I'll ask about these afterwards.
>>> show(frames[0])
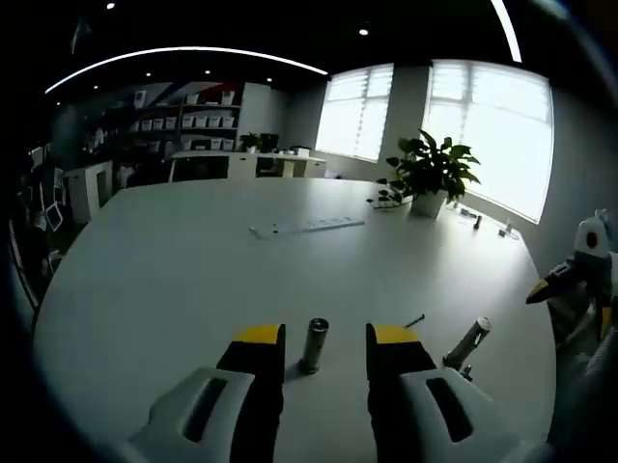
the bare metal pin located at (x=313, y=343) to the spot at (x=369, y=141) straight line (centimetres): 337.5
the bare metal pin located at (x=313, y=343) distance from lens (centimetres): 13.1
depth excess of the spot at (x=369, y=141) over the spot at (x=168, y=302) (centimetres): 282.4
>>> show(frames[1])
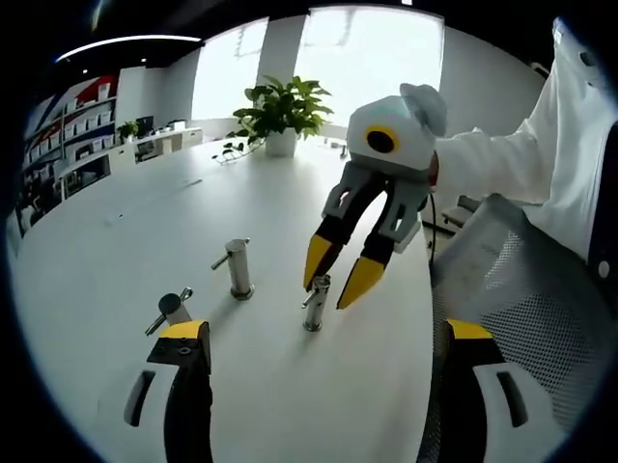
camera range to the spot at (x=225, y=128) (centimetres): 280.9
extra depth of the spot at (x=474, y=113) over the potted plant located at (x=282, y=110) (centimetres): 79.9
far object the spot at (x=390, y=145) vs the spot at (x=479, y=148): spot at (x=479, y=148)
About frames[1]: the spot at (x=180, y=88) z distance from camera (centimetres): 266.3
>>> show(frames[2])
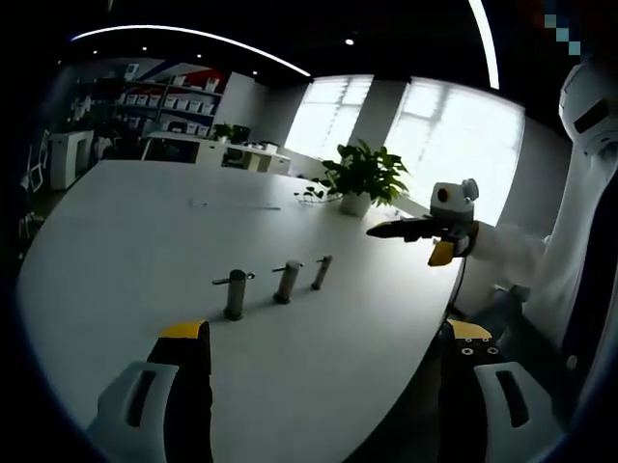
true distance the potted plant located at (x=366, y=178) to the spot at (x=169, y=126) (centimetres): 485.2
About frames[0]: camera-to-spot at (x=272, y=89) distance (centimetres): 423.0
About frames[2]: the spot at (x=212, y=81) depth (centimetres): 328.6
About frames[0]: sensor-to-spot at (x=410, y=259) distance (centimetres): 38.9
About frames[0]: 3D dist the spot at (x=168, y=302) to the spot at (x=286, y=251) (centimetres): 20.9
